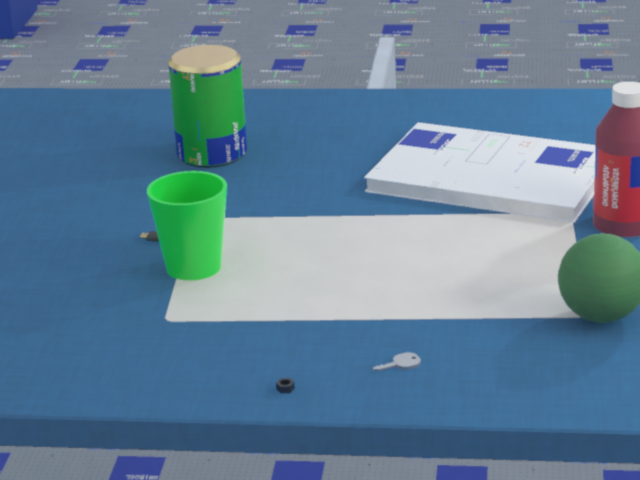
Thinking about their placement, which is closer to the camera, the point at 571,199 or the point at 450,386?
the point at 450,386

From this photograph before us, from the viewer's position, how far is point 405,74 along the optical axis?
4.30 meters

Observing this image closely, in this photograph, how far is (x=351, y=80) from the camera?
4281mm

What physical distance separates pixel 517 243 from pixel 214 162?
35.1cm

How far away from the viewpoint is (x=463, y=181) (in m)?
1.63

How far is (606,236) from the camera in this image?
1.38 metres

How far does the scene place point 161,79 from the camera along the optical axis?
14.272 feet

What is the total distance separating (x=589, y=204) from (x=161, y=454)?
1.35 meters

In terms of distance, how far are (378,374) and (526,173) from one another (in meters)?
0.37

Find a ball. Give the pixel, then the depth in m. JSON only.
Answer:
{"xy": [600, 278], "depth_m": 1.360}

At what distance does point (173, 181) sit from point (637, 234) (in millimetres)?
429

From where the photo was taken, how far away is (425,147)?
170.9 cm

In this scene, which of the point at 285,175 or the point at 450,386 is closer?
the point at 450,386

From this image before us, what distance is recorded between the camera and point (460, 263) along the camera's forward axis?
1.51 metres

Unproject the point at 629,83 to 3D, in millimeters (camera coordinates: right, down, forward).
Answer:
(280, -142, 1518)

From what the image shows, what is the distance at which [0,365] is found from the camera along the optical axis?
138.8cm

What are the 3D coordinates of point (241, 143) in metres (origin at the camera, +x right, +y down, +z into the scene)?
(-0.081, -0.100, 1.732)

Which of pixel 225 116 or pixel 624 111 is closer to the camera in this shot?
pixel 624 111

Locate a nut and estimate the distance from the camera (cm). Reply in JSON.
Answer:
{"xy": [285, 385], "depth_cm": 132.6}
